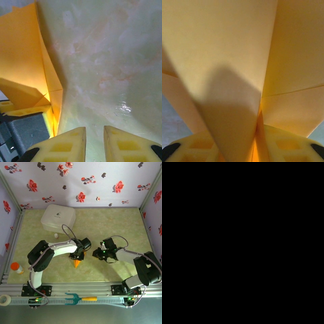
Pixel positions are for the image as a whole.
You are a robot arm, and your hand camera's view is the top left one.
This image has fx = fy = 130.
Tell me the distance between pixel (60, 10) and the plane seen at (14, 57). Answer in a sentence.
Pixel (60, 10) and the plane seen at (14, 57) sit about 8.0cm from each other.

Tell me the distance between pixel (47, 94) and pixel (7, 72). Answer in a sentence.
Pixel (47, 94) and pixel (7, 72) sit about 5.3cm from each other.

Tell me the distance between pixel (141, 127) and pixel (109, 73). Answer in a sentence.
Pixel (141, 127) and pixel (109, 73) sit about 4.6cm from each other.

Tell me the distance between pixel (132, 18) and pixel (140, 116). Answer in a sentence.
Pixel (132, 18) and pixel (140, 116) sit about 6.7cm from each other.

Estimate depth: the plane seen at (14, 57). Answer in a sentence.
From the viewpoint of this photo, the plane seen at (14, 57) is 16.1cm away.

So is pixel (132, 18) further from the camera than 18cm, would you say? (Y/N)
N

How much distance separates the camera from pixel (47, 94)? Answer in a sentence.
The distance between the lens and pixel (47, 94) is 17.3cm.

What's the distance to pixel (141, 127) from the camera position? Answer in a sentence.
The camera is separated from pixel (141, 127) by 9.3cm.

